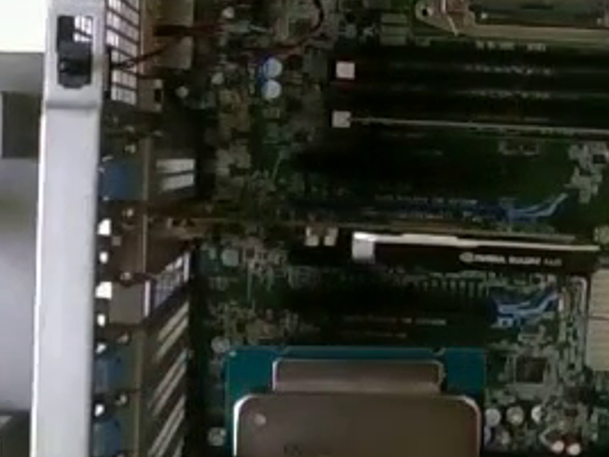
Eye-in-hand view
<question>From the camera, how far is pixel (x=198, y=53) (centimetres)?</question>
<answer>Maybe 38.8 centimetres.</answer>
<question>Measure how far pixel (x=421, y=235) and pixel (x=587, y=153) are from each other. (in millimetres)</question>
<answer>Close to 111 millimetres.</answer>
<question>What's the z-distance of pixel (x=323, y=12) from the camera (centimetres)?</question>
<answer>Maybe 38.8 centimetres.</answer>
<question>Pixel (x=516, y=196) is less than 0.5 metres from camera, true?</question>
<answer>yes</answer>
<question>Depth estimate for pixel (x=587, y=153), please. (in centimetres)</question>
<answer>39.3 centimetres or so.</answer>
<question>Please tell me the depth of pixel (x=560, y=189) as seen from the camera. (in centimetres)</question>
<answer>Estimated at 39.4 centimetres.</answer>
